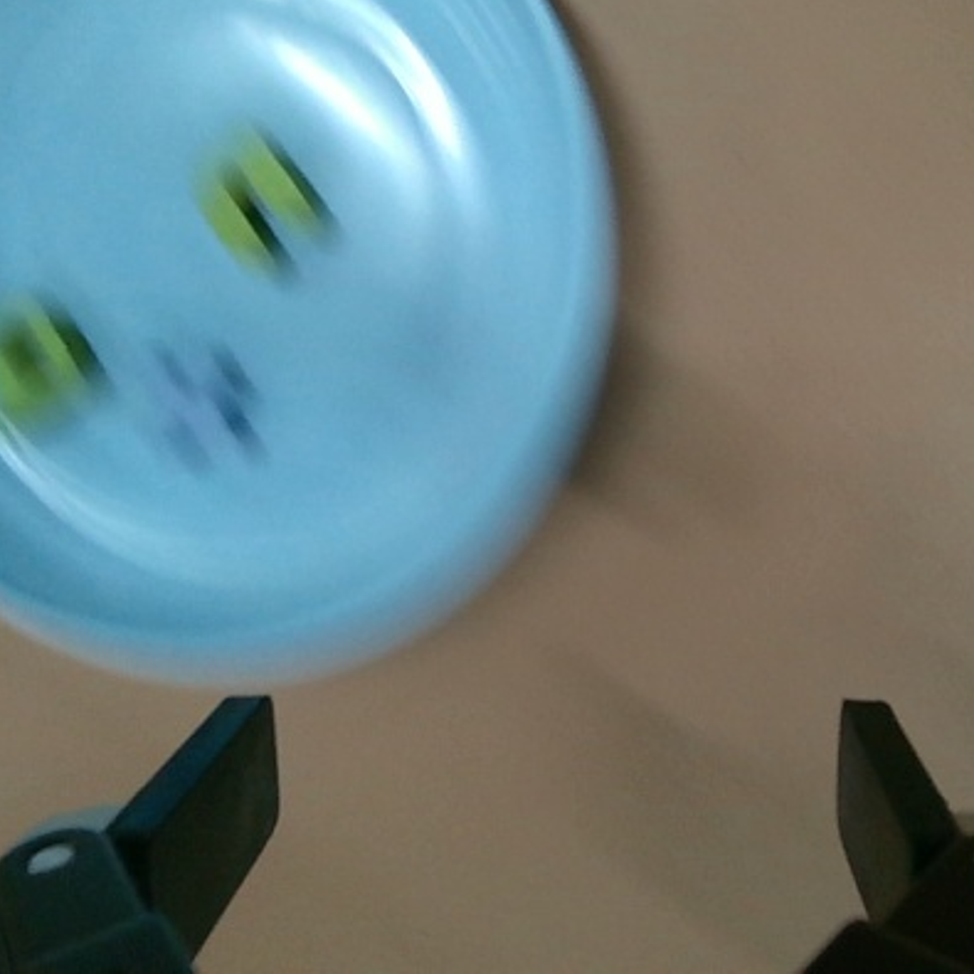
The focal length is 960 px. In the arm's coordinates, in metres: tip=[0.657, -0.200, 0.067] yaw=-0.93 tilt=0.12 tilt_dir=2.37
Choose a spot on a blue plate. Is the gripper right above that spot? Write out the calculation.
Blue plate: at (440, 13)
Going straight down, the gripper lands at: (610, 615)
Error right in the picture ~ -0.032 m
Error up in the picture ~ 0.140 m
Picture right, in the arm's axes = (cos(yaw), sin(yaw)) = (cos(-0.93), sin(-0.93)) = (0.598, -0.802)
Picture up, in the arm's axes = (-sin(yaw), cos(yaw)) = (0.802, 0.598)
Move = error right * picture right + error up * picture up = -0.032 * (0.598, -0.802) + 0.140 * (0.802, 0.598) = (0.093, 0.109) m
Goal = tip + move = (0.657, -0.200) + (0.093, 0.109) = (0.750, -0.091) m
Length of the move = sqrt(0.093**2 + 0.109**2) = 0.143 m
Lined up (within 0.02 m)? 0.143 >= 0.02, so no
